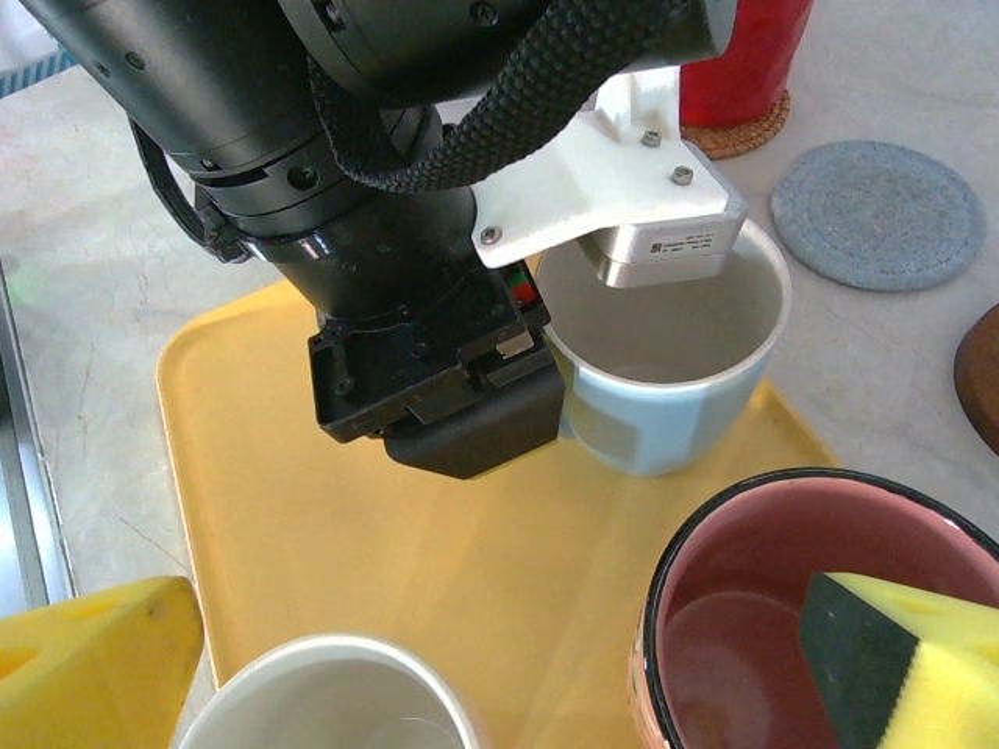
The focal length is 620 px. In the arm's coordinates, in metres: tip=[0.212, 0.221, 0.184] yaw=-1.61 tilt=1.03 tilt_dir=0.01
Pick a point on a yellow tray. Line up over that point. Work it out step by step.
Yellow tray: pixel (311, 515)
Spot straight below the gripper: (545, 702)
Error right in the picture ≈ -0.106 m
Error up in the picture ≈ 0.080 m
Picture right, in the arm's axes = (cos(yaw), sin(yaw)) = (cos(-1.61), sin(-1.61)) = (-0.039, -0.999)
Picture up, in the arm's axes = (-sin(yaw), cos(yaw)) = (0.999, -0.039)
Move = error right × picture right + error up × picture up = -0.106 × (-0.039, -0.999) + 0.080 × (0.999, -0.039) = (0.084, 0.103) m
New position = tip + move = (0.212, 0.221) + (0.084, 0.103) = (0.296, 0.324) m
Distance to move = √(0.084² + 0.103²) = 0.133 m
Already lined up (within 0.02 m)? 0.133 ≥ 0.02, so no
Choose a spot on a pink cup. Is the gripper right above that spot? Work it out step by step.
Pink cup: pixel (751, 624)
Spot straight below the gripper: (545, 702)
Error right in the picture ≈ 0.080 m
Error up in the picture ≈ 0.024 m
Picture right, in the arm's axes = (cos(yaw), sin(yaw)) = (cos(-1.61), sin(-1.61)) = (-0.039, -0.999)
Picture up, in the arm's axes = (-sin(yaw), cos(yaw)) = (0.999, -0.039)
Move = error right × picture right + error up × picture up = 0.080 × (-0.039, -0.999) + 0.024 × (0.999, -0.039) = (0.021, -0.081) m
New position = tip + move = (0.212, 0.221) + (0.021, -0.081) = (0.233, 0.140) m
Distance to move = √(0.021² + (-0.081)²) = 0.084 m
Lined up (within 0.02 m)? 0.084 ≥ 0.02, so no
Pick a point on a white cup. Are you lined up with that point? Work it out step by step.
White cup: pixel (336, 702)
Spot straight below the gripper: (545, 702)
Error right in the picture ≈ -0.066 m
Error up in the picture ≈ -0.004 m
Picture right, in the arm's axes = (cos(yaw), sin(yaw)) = (cos(-1.61), sin(-1.61)) = (-0.039, -0.999)
Picture up, in the arm's axes = (-sin(yaw), cos(yaw)) = (0.999, -0.039)
Move = error right × picture right + error up × picture up = -0.066 × (-0.039, -0.999) + (-0.004) × (0.999, -0.039) = (-0.001, 0.066) m
New position = tip + move = (0.212, 0.221) + (-0.001, 0.066) = (0.211, 0.287) m
Distance to move = √((-0.001)² + 0.066²) = 0.066 m
Lined up (within 0.02 m)? 0.066 ≥ 0.02, so no
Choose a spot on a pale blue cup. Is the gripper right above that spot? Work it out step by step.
Pale blue cup: pixel (662, 351)
Spot straight below the gripper: (545, 702)
Error right in the picture ≈ 0.061 m
Error up in the picture ≈ 0.134 m
Picture right, in the arm's axes = (cos(yaw), sin(yaw)) = (cos(-1.61), sin(-1.61)) = (-0.039, -0.999)
Picture up, in the arm's axes = (-sin(yaw), cos(yaw)) = (0.999, -0.039)
Move = error right × picture right + error up × picture up = 0.061 × (-0.039, -0.999) + 0.134 × (0.999, -0.039) = (0.131, -0.066) m
New position = tip + move = (0.212, 0.221) + (0.131, -0.066) = (0.343, 0.155) m
Distance to move = √(0.131² + (-0.066)²) = 0.147 m
Lined up (within 0.02 m)? 0.147 ≥ 0.02, so no
